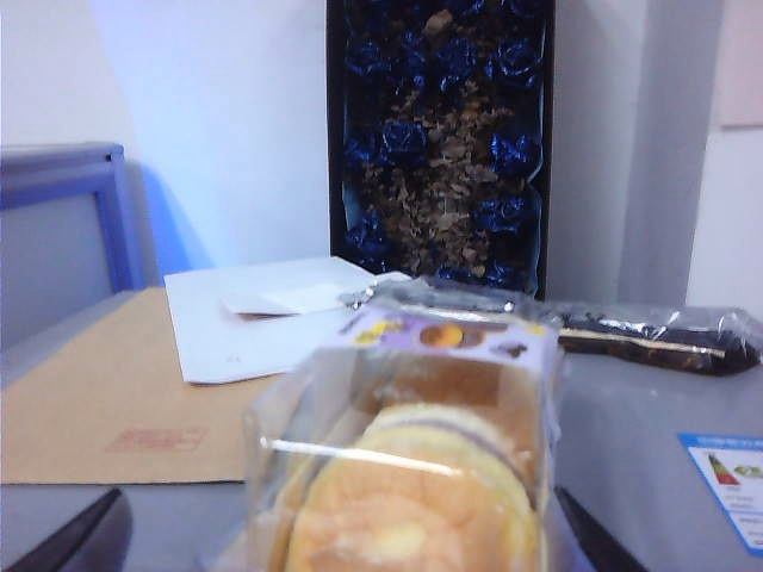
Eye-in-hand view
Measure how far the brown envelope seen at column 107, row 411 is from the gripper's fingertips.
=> 7.2 in, roughly.
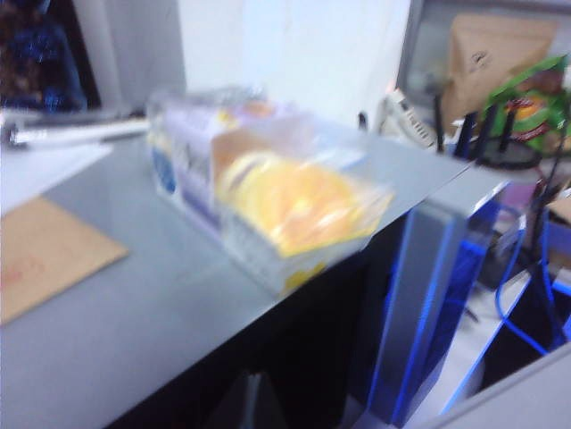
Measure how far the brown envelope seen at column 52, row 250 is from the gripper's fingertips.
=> 6.0 in, roughly.
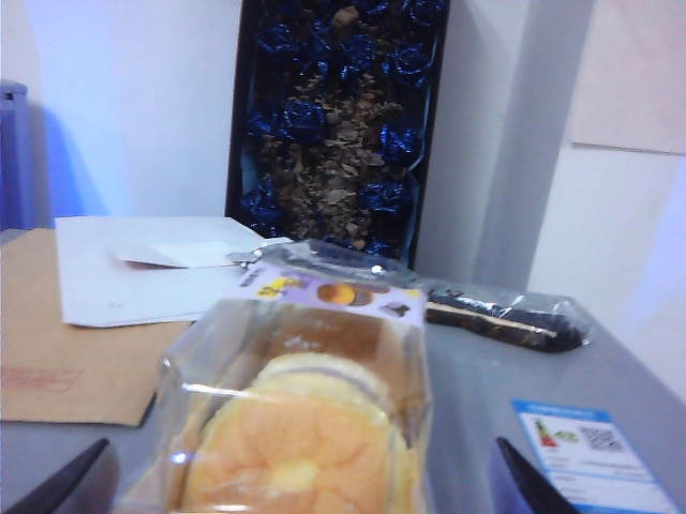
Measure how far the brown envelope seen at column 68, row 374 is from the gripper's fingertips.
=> 6.0 in, roughly.
